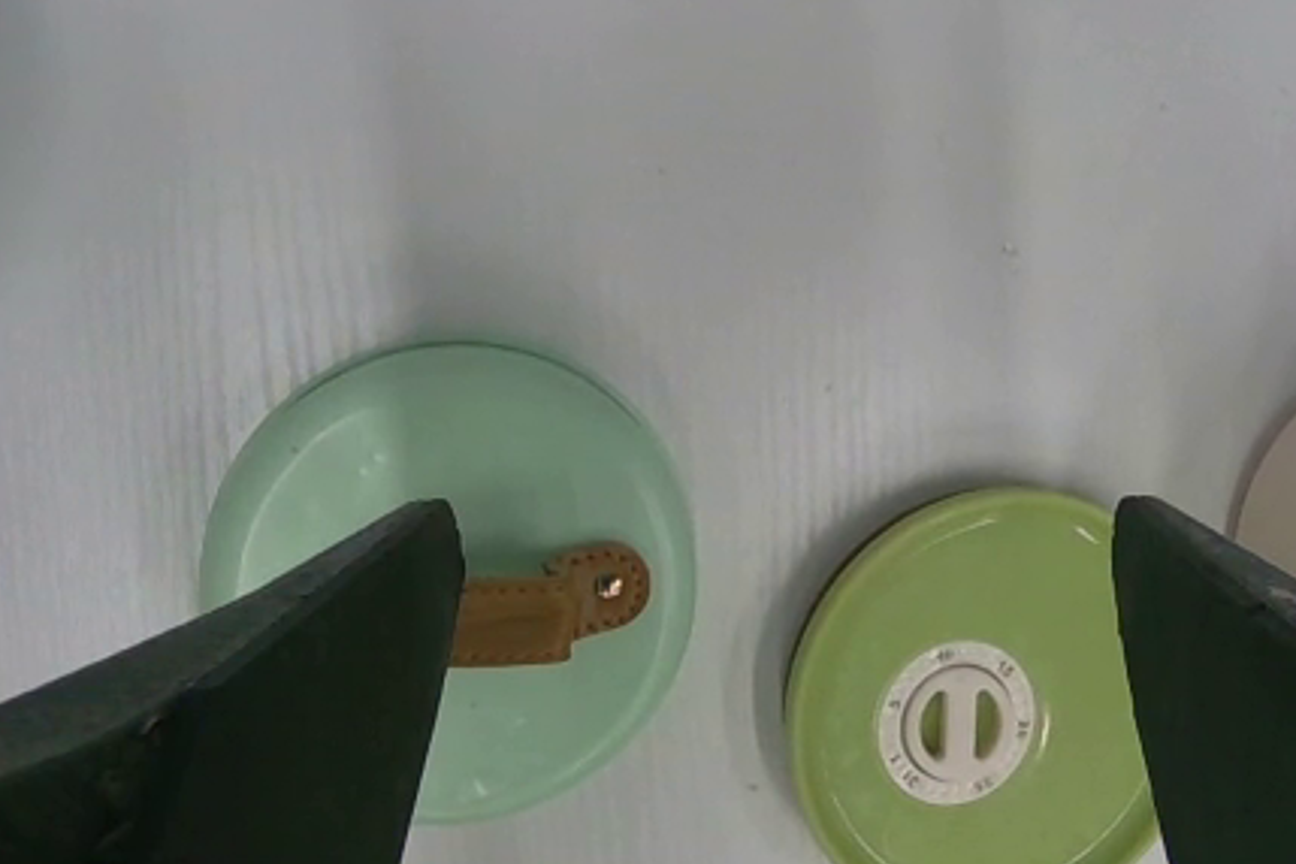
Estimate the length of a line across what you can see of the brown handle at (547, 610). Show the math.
Actual size: about 1.8 cm
Opposite edges: (537, 579), (563, 659)
Apparent size = sqrt((563 - 537)^2 + (659 - 579)^2) = 84 px
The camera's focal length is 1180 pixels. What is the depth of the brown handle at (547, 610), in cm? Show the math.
Distance from the camera = focal length * actual size / apparent size = 1180 * 1.8 / 84 = 25.3 cm
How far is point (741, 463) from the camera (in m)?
0.289
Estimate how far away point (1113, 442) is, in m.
0.315
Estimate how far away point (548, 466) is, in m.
0.258
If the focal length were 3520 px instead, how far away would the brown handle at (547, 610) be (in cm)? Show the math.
Distance from the camera = focal length * actual size / apparent size = 3520 * 1.8 / 84 = 75.4 cm
